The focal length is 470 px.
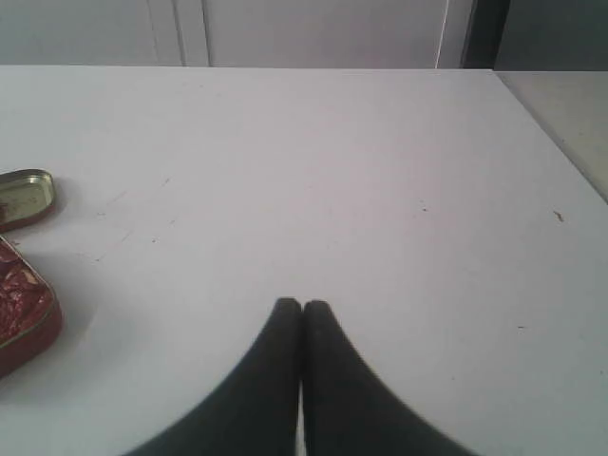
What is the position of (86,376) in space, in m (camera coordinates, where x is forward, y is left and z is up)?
(0.291, 0.133, -0.105)

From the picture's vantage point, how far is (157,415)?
0.884ft

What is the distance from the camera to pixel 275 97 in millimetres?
621

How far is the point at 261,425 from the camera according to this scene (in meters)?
0.064

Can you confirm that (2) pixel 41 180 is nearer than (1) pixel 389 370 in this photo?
No

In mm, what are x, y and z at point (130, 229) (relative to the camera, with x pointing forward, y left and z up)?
(405, 148, -20)

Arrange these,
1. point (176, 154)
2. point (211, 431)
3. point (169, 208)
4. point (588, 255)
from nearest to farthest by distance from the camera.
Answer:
1. point (211, 431)
2. point (588, 255)
3. point (169, 208)
4. point (176, 154)

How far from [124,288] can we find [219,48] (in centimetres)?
53.6

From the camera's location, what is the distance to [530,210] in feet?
1.345

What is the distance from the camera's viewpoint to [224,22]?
2.475ft

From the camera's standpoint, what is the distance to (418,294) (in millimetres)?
337

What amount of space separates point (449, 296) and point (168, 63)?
64.7 centimetres

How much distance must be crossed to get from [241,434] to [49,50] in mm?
887

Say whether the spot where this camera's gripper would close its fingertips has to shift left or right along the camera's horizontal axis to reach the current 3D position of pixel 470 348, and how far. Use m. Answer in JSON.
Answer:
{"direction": "right", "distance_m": 0.107}

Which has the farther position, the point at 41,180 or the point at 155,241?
the point at 41,180

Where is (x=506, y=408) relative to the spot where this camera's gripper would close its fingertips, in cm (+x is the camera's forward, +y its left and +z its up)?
(14.6, -11.5, -8.2)

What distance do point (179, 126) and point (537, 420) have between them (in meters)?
0.457

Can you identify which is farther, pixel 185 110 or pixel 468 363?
pixel 185 110

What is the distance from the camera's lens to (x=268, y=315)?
0.324 metres

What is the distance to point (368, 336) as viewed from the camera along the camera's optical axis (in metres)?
0.308

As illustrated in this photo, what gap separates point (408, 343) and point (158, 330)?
0.545 ft

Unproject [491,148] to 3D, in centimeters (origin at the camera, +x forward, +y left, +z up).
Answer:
(49.7, -19.9, 6.1)

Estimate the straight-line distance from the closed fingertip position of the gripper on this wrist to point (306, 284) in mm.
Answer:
229

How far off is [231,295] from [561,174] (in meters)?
0.335

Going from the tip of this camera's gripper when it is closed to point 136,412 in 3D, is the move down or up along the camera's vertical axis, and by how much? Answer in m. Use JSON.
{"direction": "down", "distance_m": 0.087}

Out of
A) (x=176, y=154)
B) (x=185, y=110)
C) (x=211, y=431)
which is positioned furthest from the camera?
(x=185, y=110)

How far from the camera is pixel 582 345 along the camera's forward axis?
298 millimetres
